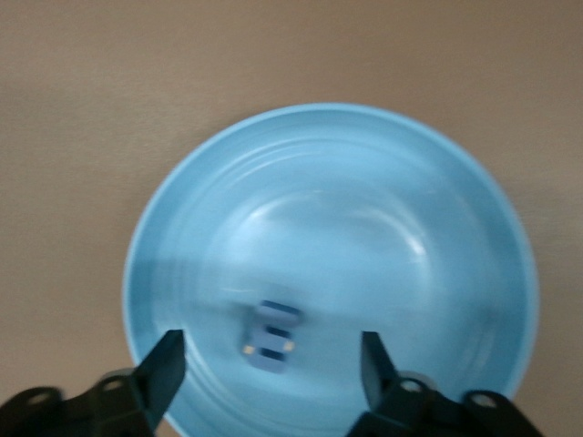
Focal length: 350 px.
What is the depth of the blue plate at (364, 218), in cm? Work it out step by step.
True span ≈ 19.6 cm
Edge pixels: (123, 315), (521, 225)
Span in pixels = √((521 − 123)² + (315 − 225)²) = 408 px
Depth = focal length × true span / span in pixels = 350 × 19.6 / 408 = 16.8 cm
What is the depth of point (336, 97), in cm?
18.4
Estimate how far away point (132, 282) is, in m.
0.175
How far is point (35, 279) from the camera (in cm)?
20.4
